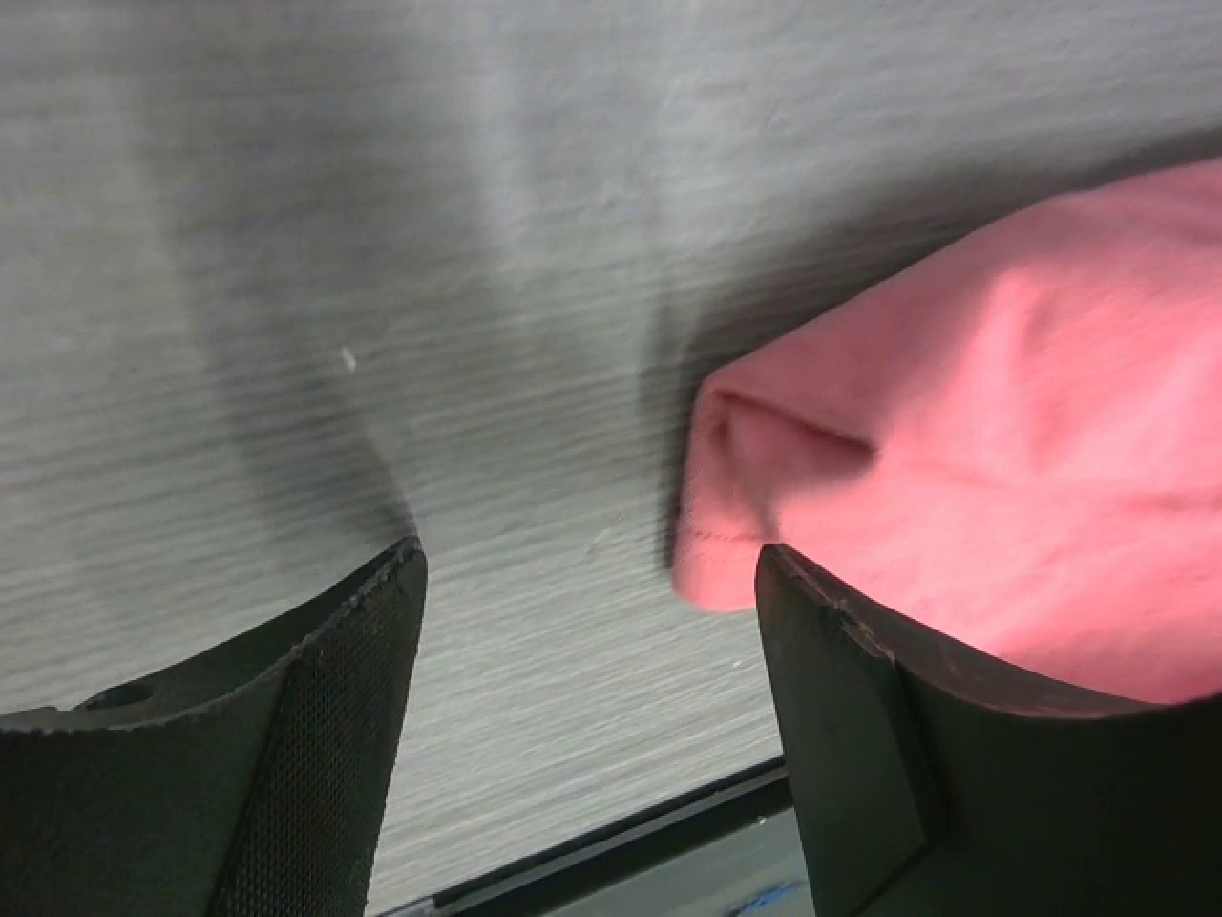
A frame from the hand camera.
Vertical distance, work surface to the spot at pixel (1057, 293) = 4.1 centimetres
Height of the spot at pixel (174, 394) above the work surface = 0.0 centimetres
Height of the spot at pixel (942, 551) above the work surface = 3.5 centimetres
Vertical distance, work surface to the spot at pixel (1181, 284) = 4.8 centimetres
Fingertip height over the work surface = 1.5 centimetres
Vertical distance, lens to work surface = 12.1 centimetres
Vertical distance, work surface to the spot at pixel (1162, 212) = 3.5 centimetres
